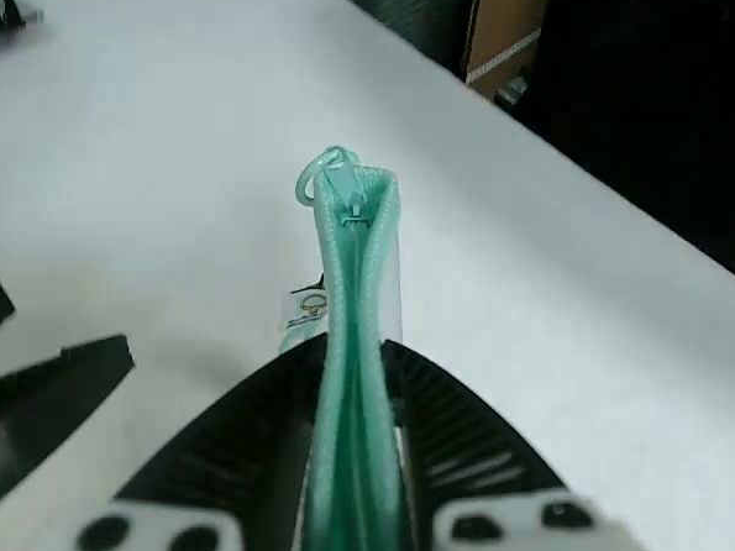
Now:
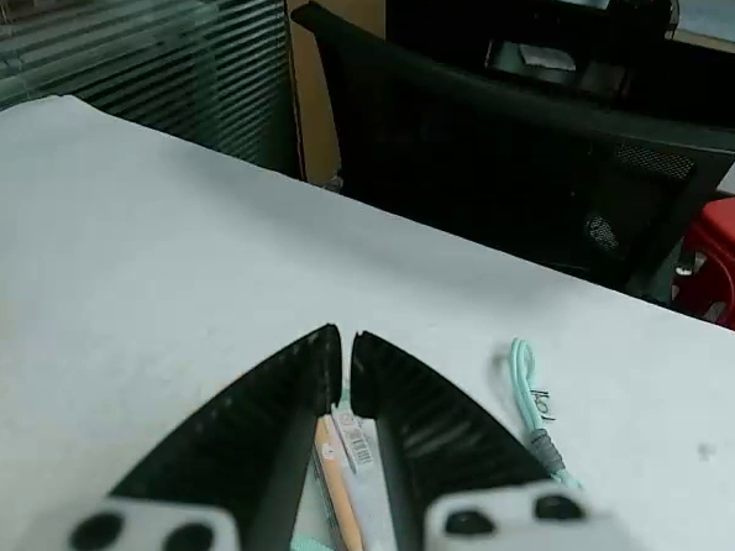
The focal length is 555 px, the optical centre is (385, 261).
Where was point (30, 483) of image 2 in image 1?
[21, 504]
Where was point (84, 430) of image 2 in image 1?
[102, 439]
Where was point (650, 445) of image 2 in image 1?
out of view
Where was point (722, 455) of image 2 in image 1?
out of view
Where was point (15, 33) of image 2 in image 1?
out of view
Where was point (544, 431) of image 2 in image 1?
out of view
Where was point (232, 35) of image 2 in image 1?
out of view
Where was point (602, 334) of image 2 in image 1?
out of view
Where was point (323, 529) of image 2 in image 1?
out of view
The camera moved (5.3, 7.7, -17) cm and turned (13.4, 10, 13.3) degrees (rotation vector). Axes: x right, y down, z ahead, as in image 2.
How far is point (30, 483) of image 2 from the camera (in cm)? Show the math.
In image 1: (21, 504)
Lens distortion: small
With the camera's turn undone = (21, 504) rotated by (-13.4, -10, -13.3) degrees = (-115, 862)
Shift in y = 862 - 483 = 379 px
Pixels from centre = 862 - 261 = 601 px
Depth = (focal length · move down - pixels from centre · move ahead) / shift = (555 · 7.7 - 601 · (-17)) / 379 = (4273.5 - (-10217)) / 379 = 14490.5 / 379 = 38.2 cm
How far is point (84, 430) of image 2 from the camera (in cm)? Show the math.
In image 1: (102, 439)
Lens distortion: small
With the camera's turn undone = (102, 439) rotated by (-13.4, -10, -13.3) degrees = (-3, 723)
Shift in y = 723 - 430 = 293 px
Pixels from centre = 723 - 261 = 462 px
Depth = (focal length · move down - pixels from centre · move ahead) / shift = (555 · 7.7 - 462 · (-17)) / 293 = (4273.5 - (-7854)) / 293 = 12127.5 / 293 = 41.4 cm
